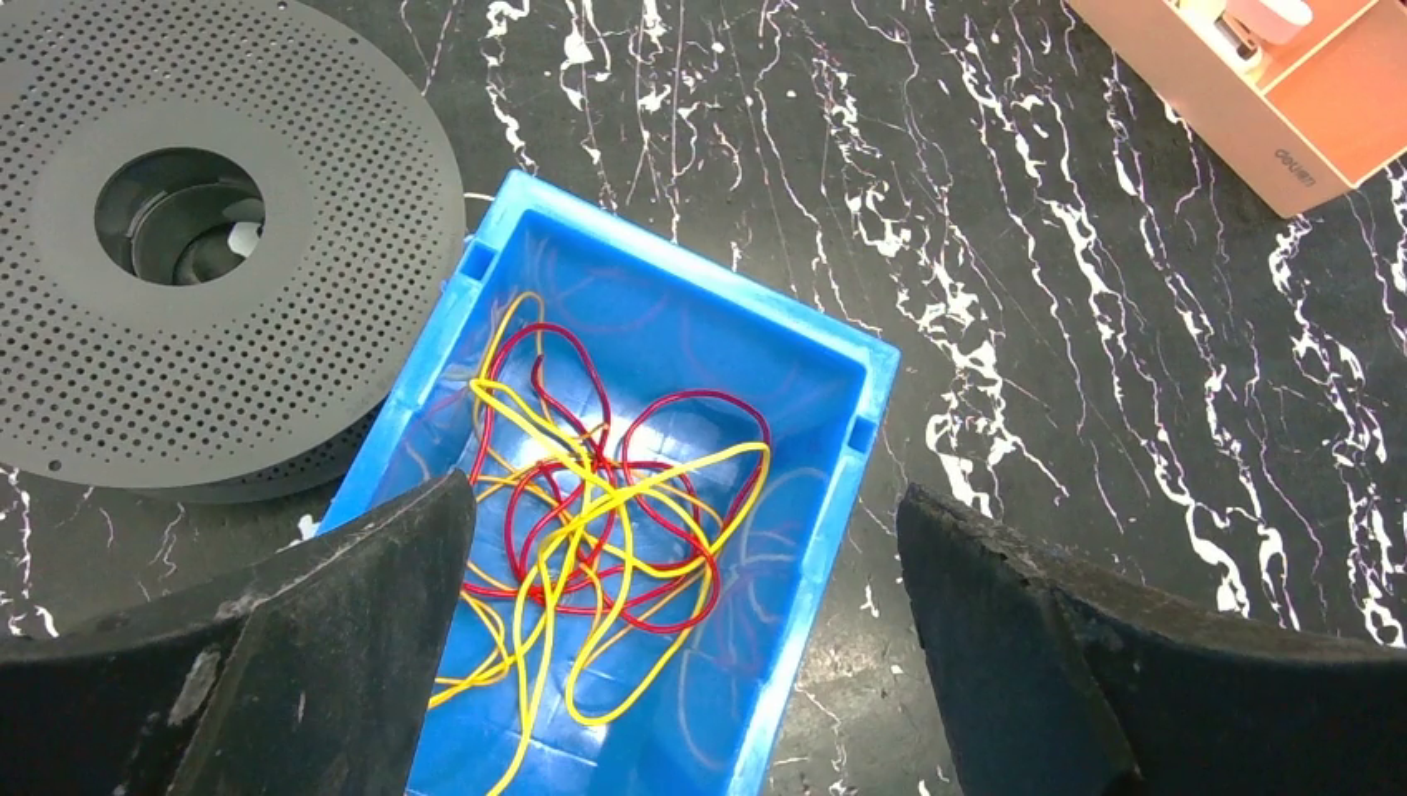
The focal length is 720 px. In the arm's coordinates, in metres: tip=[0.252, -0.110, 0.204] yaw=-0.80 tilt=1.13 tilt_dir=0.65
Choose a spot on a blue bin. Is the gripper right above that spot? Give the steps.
Blue bin: at (681, 327)
Going straight down, the gripper lands at: (585, 537)
Error right in the image ≈ 0.027 m
Error up in the image ≈ 0.077 m
Image right, in the arm's axes = (cos(yaw), sin(yaw)) = (cos(-0.80), sin(-0.80)) = (0.697, -0.717)
Image up, in the arm's axes = (-sin(yaw), cos(yaw)) = (0.717, 0.697)
Move = error right × image right + error up × image up = 0.027 × (0.697, -0.717) + 0.077 × (0.717, 0.697) = (0.074, 0.034) m
Goal = tip + move = (0.252, -0.110) + (0.074, 0.034) = (0.326, -0.076) m
Length of the move = √(0.074² + 0.034²) = 0.081 m
Lined up (within 0.02 m)? 0.081 ≥ 0.02, so no
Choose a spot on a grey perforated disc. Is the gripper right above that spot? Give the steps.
Grey perforated disc: at (213, 382)
Going straight down, the gripper lands at: (585, 537)
Error right in the image ≈ -0.136 m
Error up in the image ≈ 0.048 m
Image right, in the arm's axes = (cos(yaw), sin(yaw)) = (cos(-0.80), sin(-0.80)) = (0.697, -0.717)
Image up, in the arm's axes = (-sin(yaw), cos(yaw)) = (0.717, 0.697)
Move = error right × image right + error up × image up = -0.136 × (0.697, -0.717) + 0.048 × (0.717, 0.697) = (-0.060, 0.131) m
Goal = tip + move = (0.252, -0.110) + (-0.060, 0.131) = (0.192, 0.021) m
Length of the move = √((-0.060)² + 0.131²) = 0.144 m
Lined up (within 0.02 m)? 0.144 ≥ 0.02, so no
